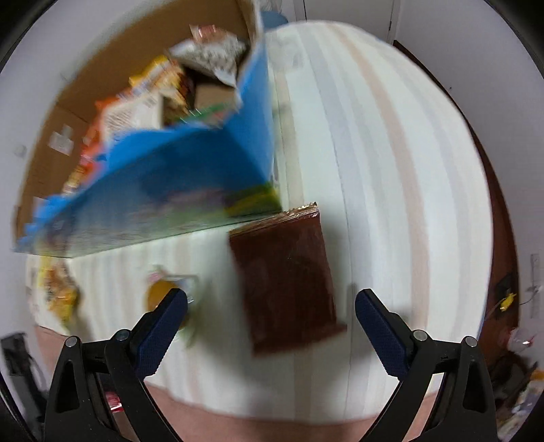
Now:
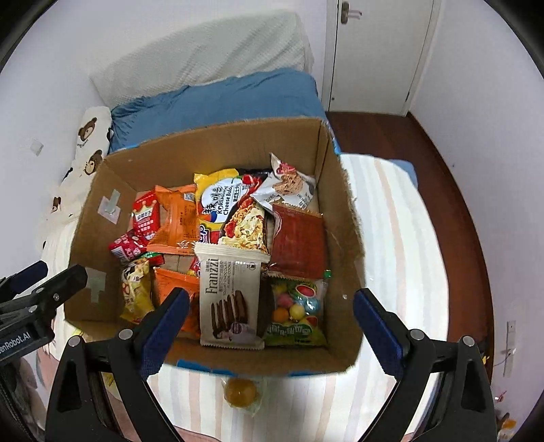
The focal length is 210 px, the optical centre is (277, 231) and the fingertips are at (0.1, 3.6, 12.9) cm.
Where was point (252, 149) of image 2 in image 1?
[175, 31]
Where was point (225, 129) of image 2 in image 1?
[144, 22]
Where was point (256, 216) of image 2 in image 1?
[173, 73]
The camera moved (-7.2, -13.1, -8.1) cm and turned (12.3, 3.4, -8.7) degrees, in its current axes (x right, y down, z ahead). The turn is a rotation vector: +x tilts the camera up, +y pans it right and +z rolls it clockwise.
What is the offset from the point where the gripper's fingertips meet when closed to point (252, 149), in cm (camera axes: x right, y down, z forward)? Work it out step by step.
Match in image 1: (175, 31)
Lens distortion: too large to triangulate
Estimated depth: about 27.8 cm
Right of the camera: about -3.6 cm
Down from the camera: about -11.6 cm
Offset = (right, down, depth) - fingertips = (-3.6, -11.6, 27.8) - (0.1, 3.6, 12.9) = (-3.7, -15.2, 14.9) cm
Between the fingers? no
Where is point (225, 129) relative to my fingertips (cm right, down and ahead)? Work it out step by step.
Match in image 1: (144, 22)
Lens distortion: too large to triangulate
Estimated depth: about 24.2 cm
Right of the camera: about -6.7 cm
Down from the camera: about -13.2 cm
Offset = (right, down, depth) - fingertips = (-6.7, -13.2, 24.2) - (0.1, 3.6, 12.9) = (-6.8, -16.8, 11.3) cm
Between the fingers? no
